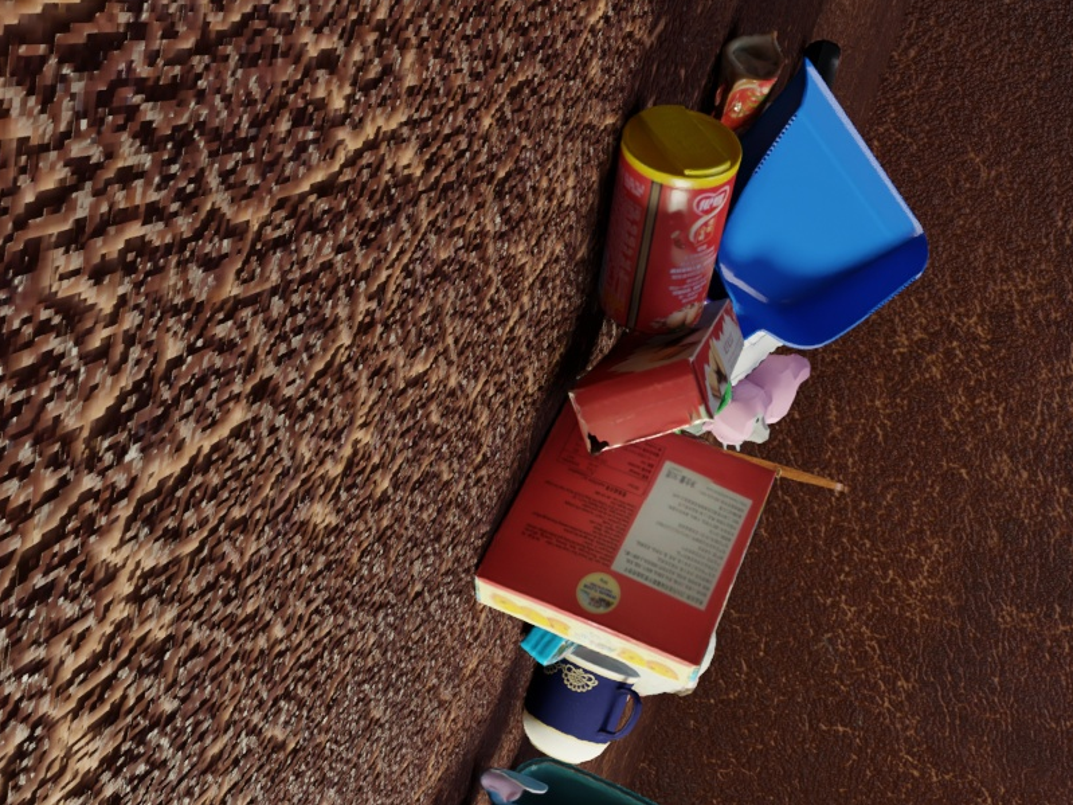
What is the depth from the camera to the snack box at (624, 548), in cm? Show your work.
Opposite edges: (520, 485), (733, 586)
Physical size across the line of sight ~ 14.5 cm
Size in pixels = sqrt((733 - 520)**2 + (586 - 485)**2) = 236 px
Focal length ~ 1230 px
Distance from the camera = focal length * physical size / size in pixels = 1230 * 14.5 / 236 = 75.6 cm
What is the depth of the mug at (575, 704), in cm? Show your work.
Opposite edges: (526, 692), (634, 727)
Physical size across the line of sight ~ 9.9 cm
Size in pixels = sqrt((634 - 526)**2 + (727 - 692)**2) = 114 px
Distance from the camera = focal length * physical size / size in pixels = 1230 * 9.9 / 114 = 106.8 cm
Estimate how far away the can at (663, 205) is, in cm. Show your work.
Opposite edges: (686, 107), (632, 331)
Physical size across the line of sight ~ 13.3 cm
Size in pixels = sqrt((686 - 632)**2 + (331 - 107)**2) = 230 px
Distance from the camera = focal length * physical size / size in pixels = 1230 * 13.3 / 230 = 71.1 cm
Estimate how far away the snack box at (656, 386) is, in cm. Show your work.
Opposite edges: (572, 408), (743, 338)
Physical size across the line of sight ~ 11.9 cm
Size in pixels = sqrt((743 - 572)**2 + (408 - 338)**2) = 185 px
Distance from the camera = focal length * physical size / size in pixels = 1230 * 11.9 / 185 = 79.1 cm
